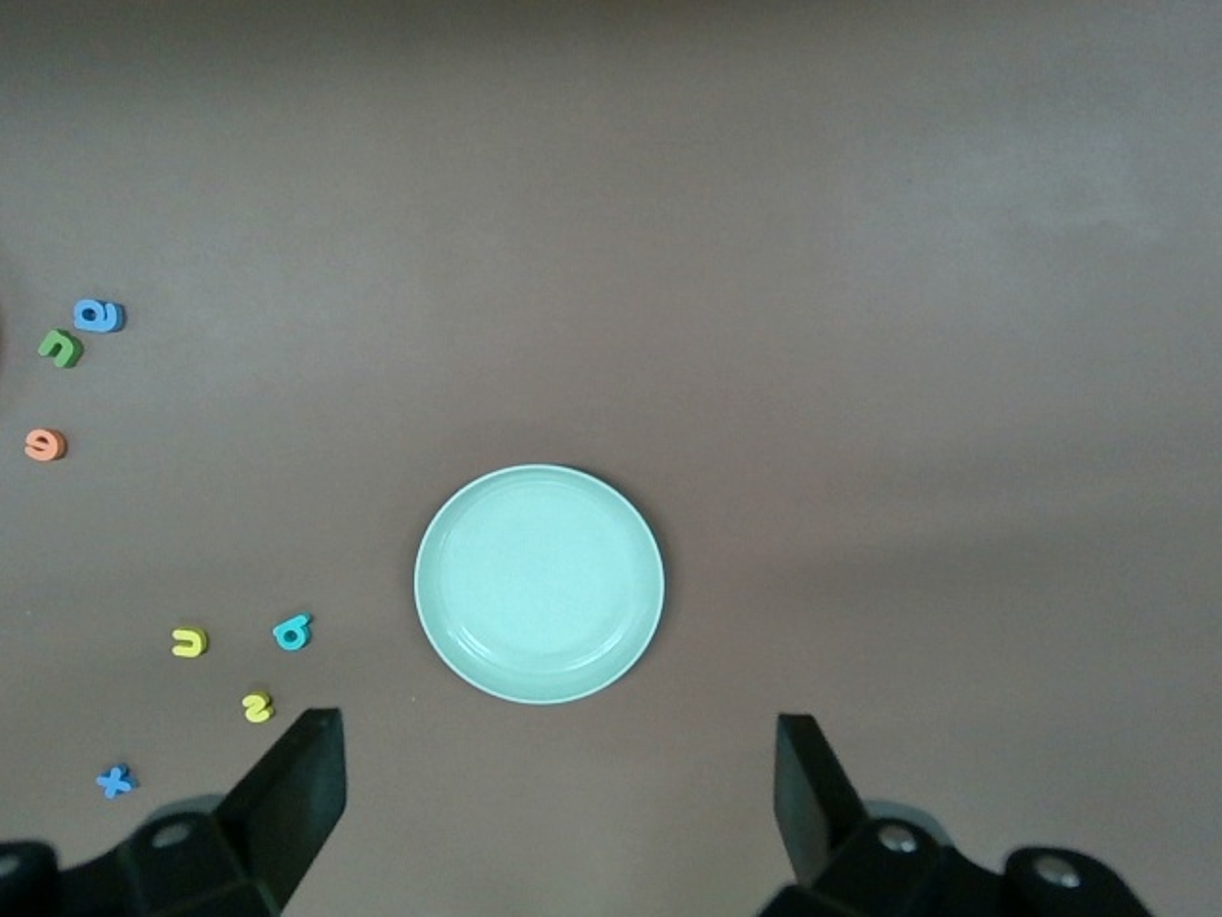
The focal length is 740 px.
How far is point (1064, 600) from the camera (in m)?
0.614
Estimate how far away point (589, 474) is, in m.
0.599
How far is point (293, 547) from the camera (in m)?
0.610
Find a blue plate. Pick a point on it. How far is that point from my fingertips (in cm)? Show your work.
Where the fingertips would meet: at (566, 730), depth ≈ 16.4 cm
Blue plate: at (541, 583), depth ≈ 61.0 cm
Forward = object depth − fingertip depth = 61.0 − 16.4 = 44.6 cm
Right of the fingertips ≈ -5.0 cm
Down from the fingertips ≈ 4.1 cm
Straight-line distance = √(forward² + right² + down²) = √(44.6² + (-5.0)² + 4.1²) = 45.1 cm
